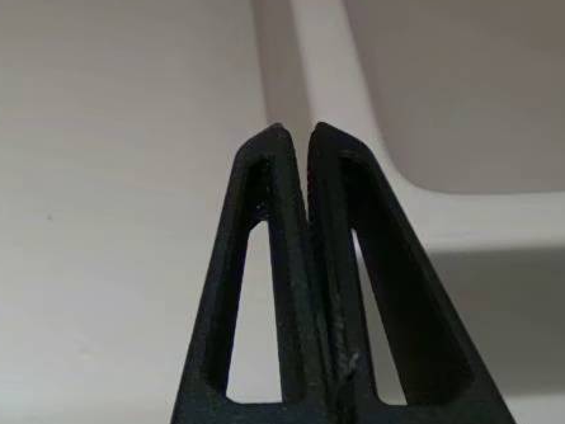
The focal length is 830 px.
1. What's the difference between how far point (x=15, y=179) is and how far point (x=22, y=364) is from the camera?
The gap is 2.0 inches.
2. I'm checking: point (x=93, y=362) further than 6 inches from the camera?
Yes.
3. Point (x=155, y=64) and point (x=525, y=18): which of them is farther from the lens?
I'd go with point (x=525, y=18).
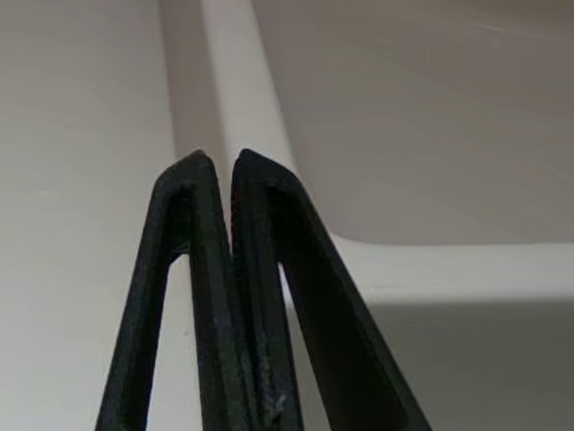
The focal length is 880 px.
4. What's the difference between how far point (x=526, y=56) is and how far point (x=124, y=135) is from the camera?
The gap is 6.9 inches.
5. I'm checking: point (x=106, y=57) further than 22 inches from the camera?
No.
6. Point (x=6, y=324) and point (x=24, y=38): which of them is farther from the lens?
I'd go with point (x=24, y=38).
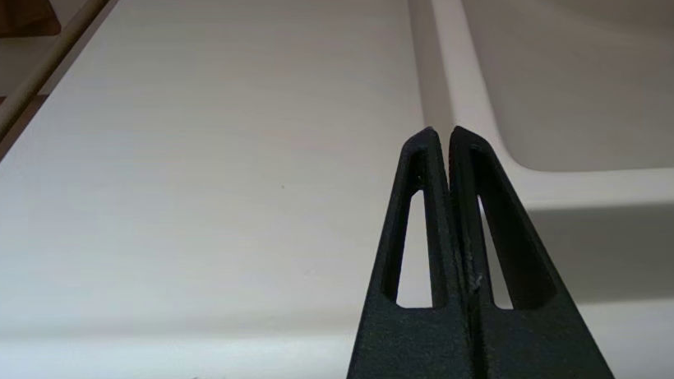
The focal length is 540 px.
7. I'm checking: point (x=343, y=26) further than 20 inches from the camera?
No.
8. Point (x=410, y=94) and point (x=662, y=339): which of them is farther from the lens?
I'd go with point (x=410, y=94).
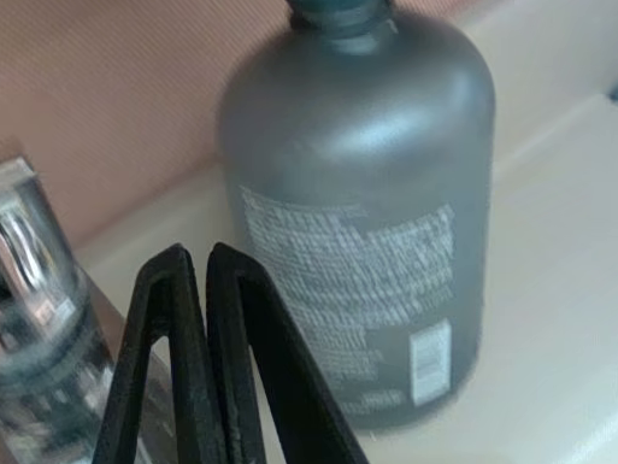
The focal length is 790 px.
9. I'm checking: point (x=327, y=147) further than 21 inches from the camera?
No.
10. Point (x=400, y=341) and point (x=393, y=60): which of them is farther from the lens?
I'd go with point (x=400, y=341).
